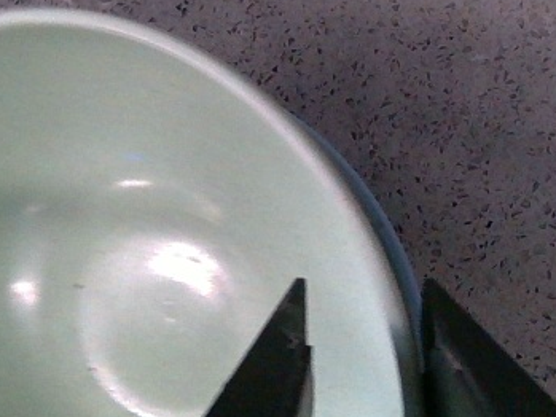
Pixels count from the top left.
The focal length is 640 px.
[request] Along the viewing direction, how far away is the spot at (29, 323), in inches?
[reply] Maybe 6.4 in.
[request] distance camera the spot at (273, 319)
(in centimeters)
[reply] Close to 8.9 cm.
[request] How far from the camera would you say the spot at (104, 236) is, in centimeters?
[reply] It's 16.1 cm away.
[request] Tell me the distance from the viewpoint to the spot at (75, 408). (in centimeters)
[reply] Looks like 16.3 cm.
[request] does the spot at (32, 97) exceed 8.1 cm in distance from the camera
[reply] yep
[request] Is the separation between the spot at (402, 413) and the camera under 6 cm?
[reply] nope
